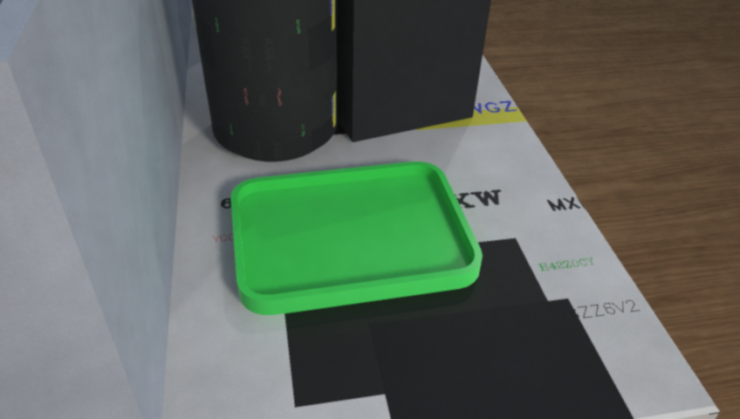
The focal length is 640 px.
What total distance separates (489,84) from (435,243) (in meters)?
0.182

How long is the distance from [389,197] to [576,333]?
0.413ft

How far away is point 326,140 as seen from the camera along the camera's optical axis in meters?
0.399

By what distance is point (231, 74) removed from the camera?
1.149 ft

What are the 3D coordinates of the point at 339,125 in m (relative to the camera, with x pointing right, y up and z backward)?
(-0.021, 0.056, -0.425)

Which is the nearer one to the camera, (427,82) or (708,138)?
(427,82)

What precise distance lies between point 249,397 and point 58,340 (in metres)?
0.095

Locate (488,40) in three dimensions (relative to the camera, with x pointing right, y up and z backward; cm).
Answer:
(45.5, 64.9, -245.9)

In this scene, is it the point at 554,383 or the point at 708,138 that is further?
the point at 708,138

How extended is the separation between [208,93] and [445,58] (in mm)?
145

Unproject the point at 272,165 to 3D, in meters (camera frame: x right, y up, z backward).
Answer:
(-0.059, 0.027, -0.390)

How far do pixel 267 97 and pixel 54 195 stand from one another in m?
0.206

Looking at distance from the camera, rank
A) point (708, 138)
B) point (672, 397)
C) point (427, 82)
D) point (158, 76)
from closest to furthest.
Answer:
point (672, 397) < point (158, 76) < point (427, 82) < point (708, 138)

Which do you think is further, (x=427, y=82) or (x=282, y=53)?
(x=427, y=82)

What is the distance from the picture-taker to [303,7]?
330 mm

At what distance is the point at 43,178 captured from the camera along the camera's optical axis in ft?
0.511

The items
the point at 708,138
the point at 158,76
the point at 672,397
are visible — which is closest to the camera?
the point at 672,397

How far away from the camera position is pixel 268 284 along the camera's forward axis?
0.313 metres

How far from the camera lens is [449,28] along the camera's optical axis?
383 millimetres

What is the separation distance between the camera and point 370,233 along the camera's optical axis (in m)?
0.342

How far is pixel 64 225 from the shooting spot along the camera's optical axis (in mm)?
166

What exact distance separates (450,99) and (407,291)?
6.24 inches

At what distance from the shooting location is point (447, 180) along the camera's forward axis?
0.367 m
